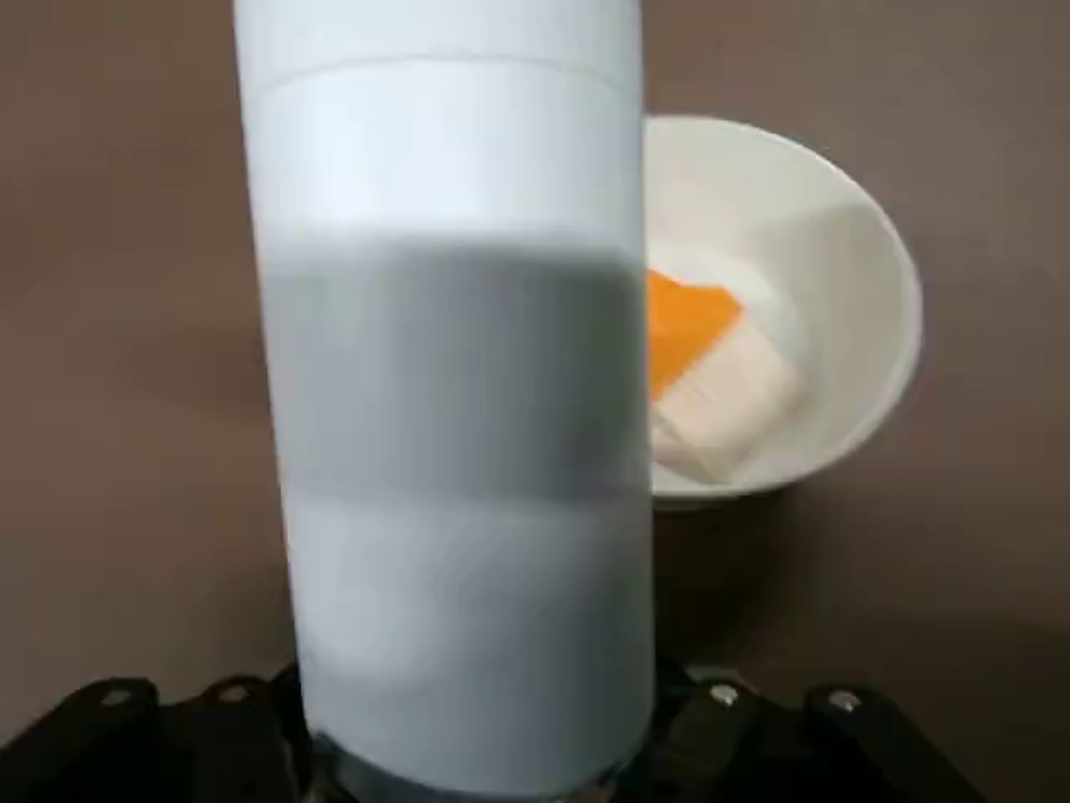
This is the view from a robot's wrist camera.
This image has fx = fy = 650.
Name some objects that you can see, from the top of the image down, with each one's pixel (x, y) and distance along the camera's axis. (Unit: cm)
1. white bowl: [761, 216], 19.7 cm
2. orange block: [684, 322], 19.0 cm

